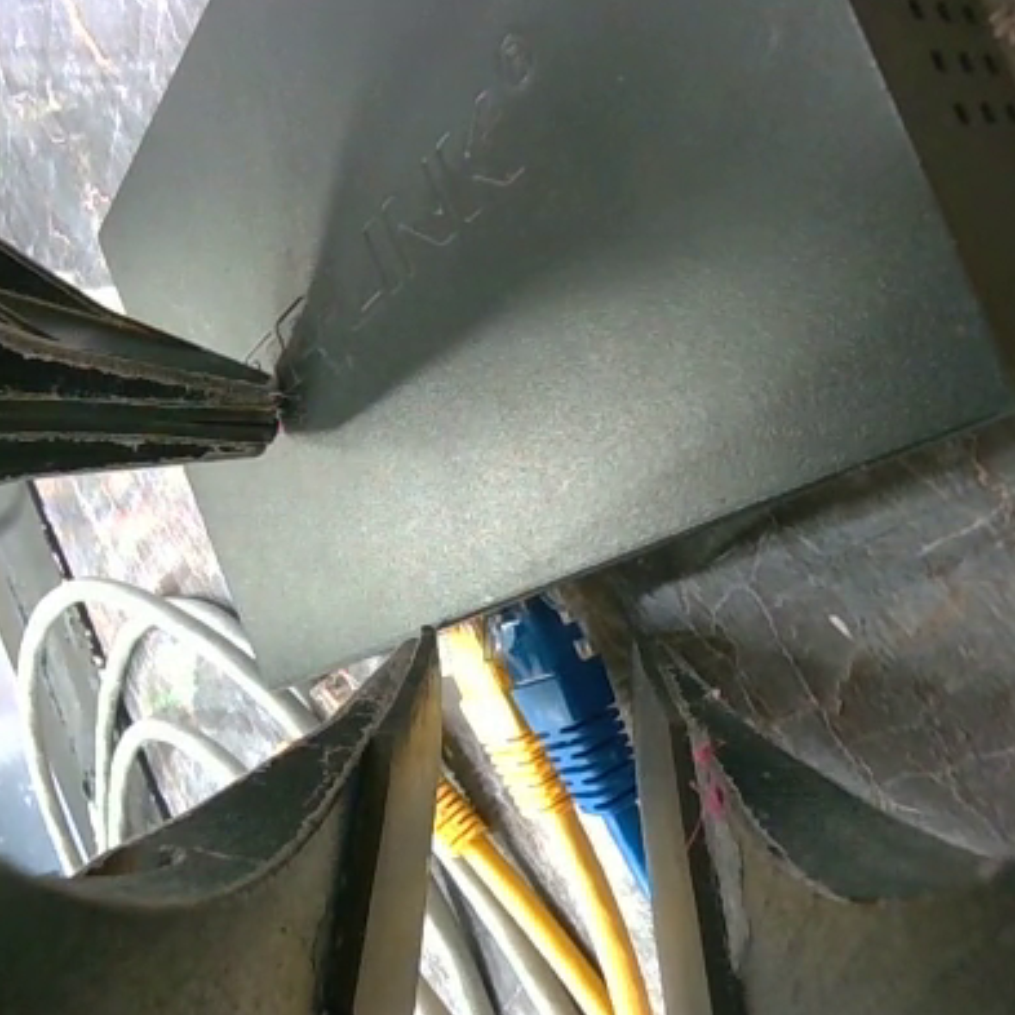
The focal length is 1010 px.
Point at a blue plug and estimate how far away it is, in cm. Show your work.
Pixel: (564, 693)
Opposite edges: (553, 764), (620, 725)
Apparent size = √((620 − 553)² + (764 − 725)²) = 78 px
Actual size ≈ 1.2 cm
Depth = focal length × actual size / apparent size = 1010 × 1.2 / 78 = 15.5 cm
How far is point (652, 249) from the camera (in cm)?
10.0
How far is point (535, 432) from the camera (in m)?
0.120
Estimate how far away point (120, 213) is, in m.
0.191
